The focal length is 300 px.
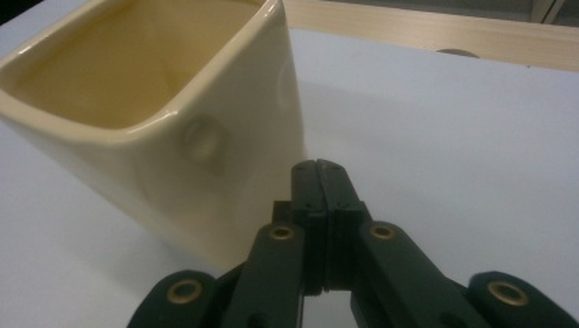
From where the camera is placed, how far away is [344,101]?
9.03 inches

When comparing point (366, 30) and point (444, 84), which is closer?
point (444, 84)

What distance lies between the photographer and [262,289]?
0.054 metres

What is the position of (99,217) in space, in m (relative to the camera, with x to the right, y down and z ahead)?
(-0.127, 0.036, 0.198)

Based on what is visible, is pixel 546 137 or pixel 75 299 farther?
pixel 546 137

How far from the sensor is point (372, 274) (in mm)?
63

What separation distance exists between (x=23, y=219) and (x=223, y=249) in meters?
0.176

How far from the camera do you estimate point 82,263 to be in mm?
180

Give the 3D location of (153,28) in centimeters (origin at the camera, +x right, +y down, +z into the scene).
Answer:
(-7.2, -7.2, 15.6)

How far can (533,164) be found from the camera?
0.583 ft

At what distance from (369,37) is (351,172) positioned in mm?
184

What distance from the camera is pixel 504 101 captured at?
209mm

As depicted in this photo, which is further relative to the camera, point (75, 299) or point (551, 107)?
point (551, 107)

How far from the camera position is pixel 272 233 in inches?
2.78

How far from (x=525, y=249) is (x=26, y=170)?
341 mm

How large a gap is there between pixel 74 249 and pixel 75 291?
1.12 inches

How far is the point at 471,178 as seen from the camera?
0.583 ft
